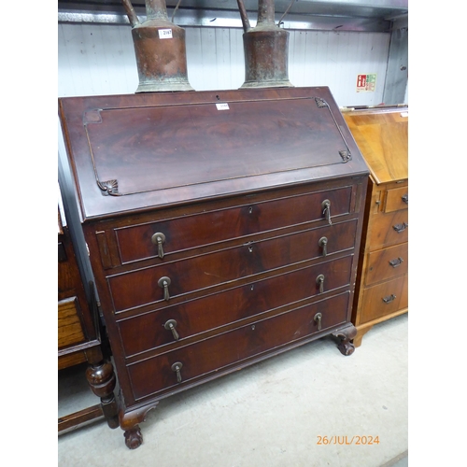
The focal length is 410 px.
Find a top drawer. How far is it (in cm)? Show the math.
Pixel: (227, 223)
Edge pixels: (119, 246), (350, 197)
Size in the image = sqrt((350 - 119)**2 + (246 - 197)**2) = 236 px
Real size ~ 70.9 cm
Distance from the camera = focal length * real size / size in the image = 410 * 70.9 / 236 = 123.2 cm
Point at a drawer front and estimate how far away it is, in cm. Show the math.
Pixel: (226, 265)
Edge pixels: (112, 295), (355, 232)
Size in the image = sqrt((355 - 112)**2 + (295 - 232)**2) = 251 px
Real size ~ 79.0 cm
Distance from the camera = focal length * real size / size in the image = 410 * 79.0 / 251 = 129.0 cm
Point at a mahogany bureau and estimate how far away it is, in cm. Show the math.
Pixel: (216, 230)
Edge pixels: (137, 445), (252, 90)
Size in the image = sqrt((252 - 137)**2 + (445 - 90)**2) = 373 px
Real size ~ 116.9 cm
Distance from the camera = focal length * real size / size in the image = 410 * 116.9 / 373 = 128.5 cm
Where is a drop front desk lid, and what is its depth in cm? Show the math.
Pixel: (202, 146)
Edge pixels: (70, 154), (350, 134)
Size in the image = sqrt((350 - 70)**2 + (154 - 134)**2) = 281 px
Real size ~ 84.0 cm
Distance from the camera = focal length * real size / size in the image = 410 * 84.0 / 281 = 122.6 cm
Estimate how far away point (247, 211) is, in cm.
124.3
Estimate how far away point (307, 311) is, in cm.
152.7
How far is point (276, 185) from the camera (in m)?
1.24
